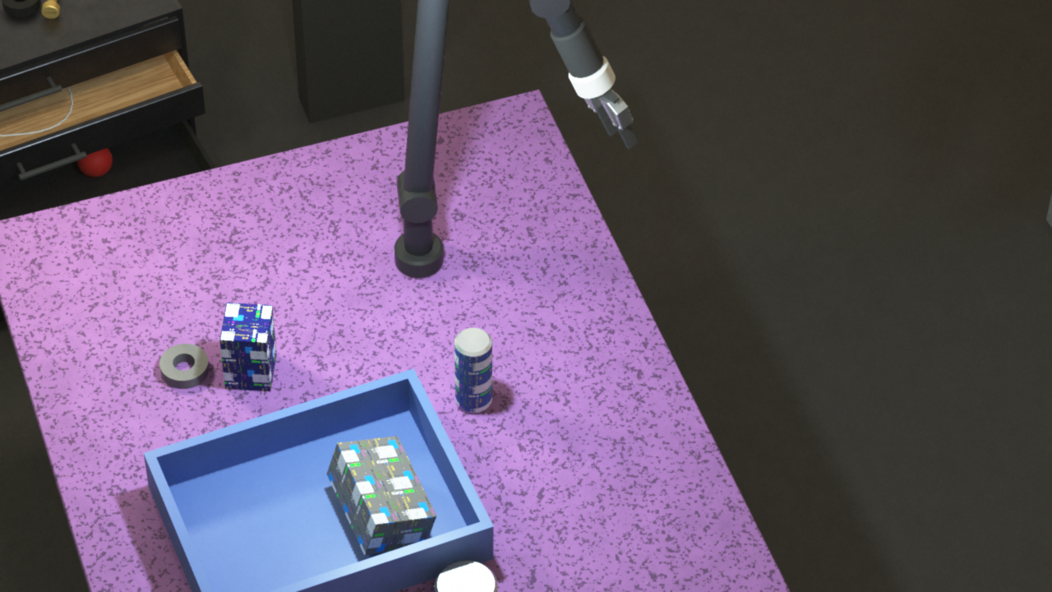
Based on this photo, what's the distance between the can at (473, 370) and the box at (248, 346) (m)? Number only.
0.32
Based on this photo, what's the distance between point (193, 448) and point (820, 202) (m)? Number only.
1.65
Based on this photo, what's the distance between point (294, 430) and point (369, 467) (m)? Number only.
0.15
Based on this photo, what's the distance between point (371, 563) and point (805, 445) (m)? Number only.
1.23
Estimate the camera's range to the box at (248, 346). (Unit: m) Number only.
4.11
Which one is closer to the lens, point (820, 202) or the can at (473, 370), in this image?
can at (473, 370)
